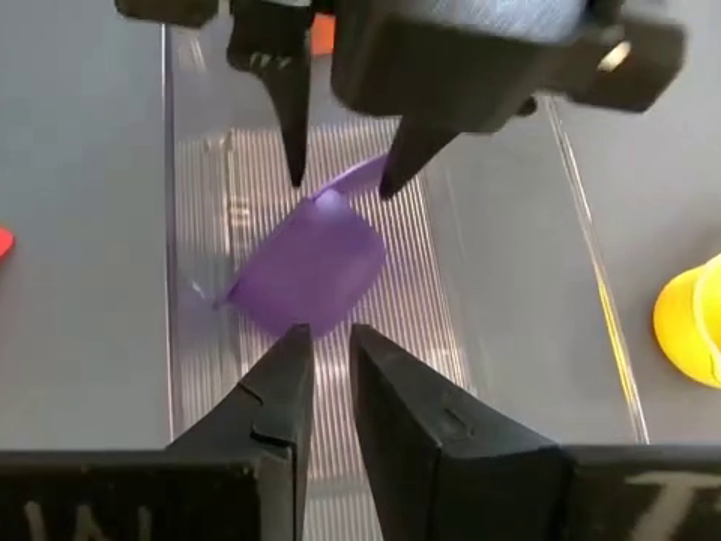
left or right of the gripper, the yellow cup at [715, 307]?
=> To grasp the yellow cup at [715, 307], the jaws have to slide right.
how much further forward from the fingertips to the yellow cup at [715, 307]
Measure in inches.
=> Counting only the direction the gripper points, the yellow cup at [715, 307] is ahead of the jaw tips by 5.9 inches.
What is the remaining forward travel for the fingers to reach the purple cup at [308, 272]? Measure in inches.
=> Depth-wise, along the approach, the purple cup at [308, 272] lies in front of the fingers by 4.4 inches.
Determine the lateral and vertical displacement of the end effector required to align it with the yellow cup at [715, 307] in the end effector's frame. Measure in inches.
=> In the gripper's frame, pointing the fingers straight at the yellow cup at [715, 307] calls for a shift of 8.8 inches to the right and 2.3 inches down.
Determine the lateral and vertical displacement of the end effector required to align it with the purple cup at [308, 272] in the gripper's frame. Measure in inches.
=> In the end effector's frame, pointing the fingers straight at the purple cup at [308, 272] calls for a shift of 0.2 inches to the left and 0.9 inches down.
